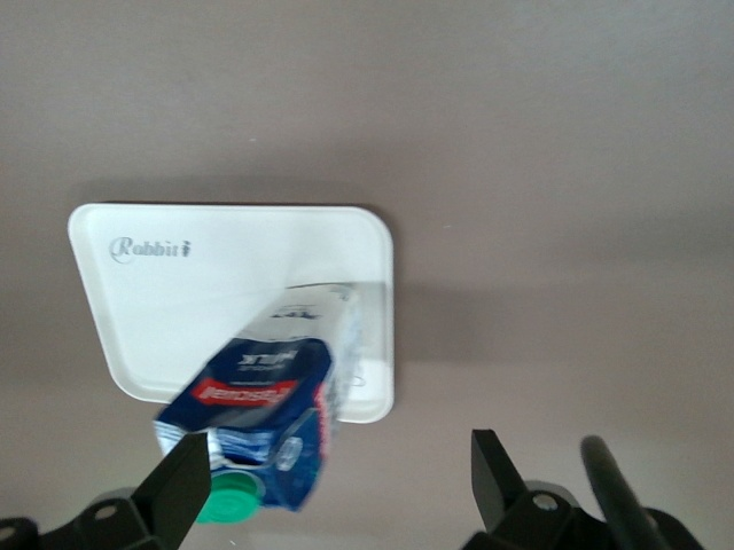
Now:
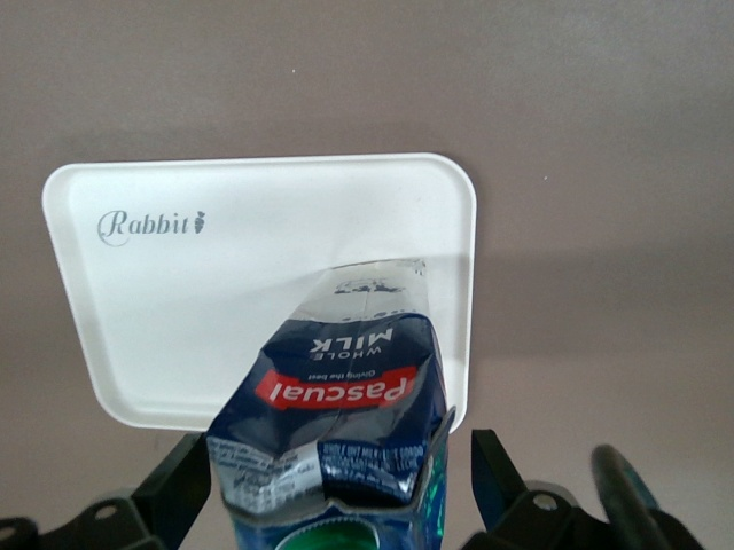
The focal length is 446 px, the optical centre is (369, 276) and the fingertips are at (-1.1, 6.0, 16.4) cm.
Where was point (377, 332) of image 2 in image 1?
[282, 353]
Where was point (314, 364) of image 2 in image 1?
[238, 374]
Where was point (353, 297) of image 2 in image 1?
[283, 321]
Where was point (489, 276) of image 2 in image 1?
[408, 298]
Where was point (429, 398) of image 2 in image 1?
[293, 402]
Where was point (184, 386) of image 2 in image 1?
[177, 371]
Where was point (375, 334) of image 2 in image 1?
[285, 353]
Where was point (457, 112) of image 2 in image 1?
[377, 176]
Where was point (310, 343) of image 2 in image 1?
[240, 357]
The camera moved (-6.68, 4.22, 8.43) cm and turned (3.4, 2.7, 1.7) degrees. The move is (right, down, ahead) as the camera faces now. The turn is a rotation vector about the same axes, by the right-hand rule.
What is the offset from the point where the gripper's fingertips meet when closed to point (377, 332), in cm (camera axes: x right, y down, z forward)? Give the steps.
Same point in image 1: (282, 353)
Lens distortion: small
With the camera's turn undone = (282, 353) rotated by (-3.4, -2.7, -1.7) degrees = (262, 384)
Parallax in x = 262 - 377 = -115 px
Pixels from centre = 262 - 369 = -107 px
Depth = (focal length · move right - pixels from centre · move ahead) / parallax = (446 · (-6.68) - (-107) · 8.43) / (-115) = (-2979.28 - (-902.01)) / (-115) = -2077.27 / (-115) = 18.1 cm
Right of the camera = (x - centre x) · depth / focal length = (377 - 369) · 18.1 / 446 = 0.3 cm
Down from the camera = (y - centre y) · depth / focal length = (332 - 276) · 18.1 / 446 = 2.3 cm
From the fingertips = (right, down, depth) - fingertips = (0.3, 2.3, 18.1) - (-1.1, 6.0, 16.4) = (1.4, -3.7, 1.7) cm
Would the fingertips close on that exact spot? no
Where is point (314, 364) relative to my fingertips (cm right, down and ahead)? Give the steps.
Same point in image 1: (238, 374)
Lens distortion: small
With the camera's turn undone = (238, 374) rotated by (-3.4, -2.7, -1.7) degrees = (216, 408)
Parallax in x = 216 - 314 = -98 px
Pixels from centre = 216 - 369 = -153 px
Depth = (focal length · move right - pixels from centre · move ahead) / parallax = (446 · (-6.68) - (-153) · 8.43) / (-98) = (-2979.28 - (-1289.79)) / (-98) = -1689.49 / (-98) = 17.2 cm
Right of the camera = (x - centre x) · depth / focal length = (314 - 369) · 17.2 / 446 = -2.1 cm
Down from the camera = (y - centre y) · depth / focal length = (364 - 276) · 17.2 / 446 = 3.4 cm
From the fingertips = (right, down, depth) - fingertips = (-2.1, 3.4, 17.2) - (-1.1, 6.0, 16.4) = (-1.0, -2.6, 0.8) cm
Would the fingertips close on that exact spot? no
